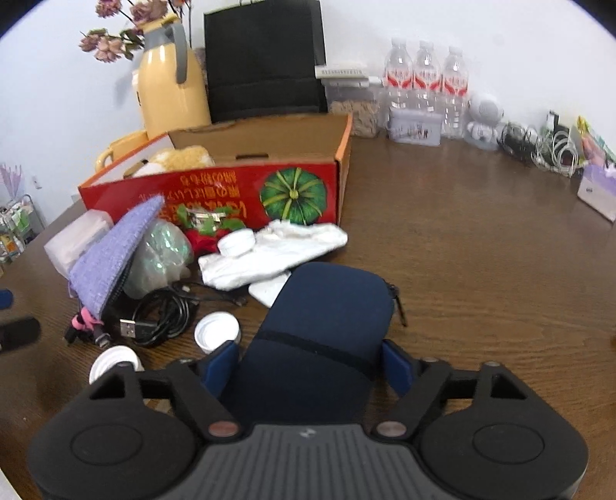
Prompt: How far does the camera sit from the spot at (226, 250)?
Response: 0.216 m

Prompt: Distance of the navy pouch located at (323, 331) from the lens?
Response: 0.137 m

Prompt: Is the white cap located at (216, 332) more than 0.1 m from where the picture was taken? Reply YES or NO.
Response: YES

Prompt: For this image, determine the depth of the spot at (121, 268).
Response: 0.164 m

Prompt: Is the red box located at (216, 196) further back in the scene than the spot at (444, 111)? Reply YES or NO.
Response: NO

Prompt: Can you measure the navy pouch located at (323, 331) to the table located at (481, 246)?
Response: 0.199 m

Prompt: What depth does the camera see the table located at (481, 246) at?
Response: 0.241 m

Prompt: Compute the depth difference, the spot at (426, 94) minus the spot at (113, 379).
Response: 0.415 m

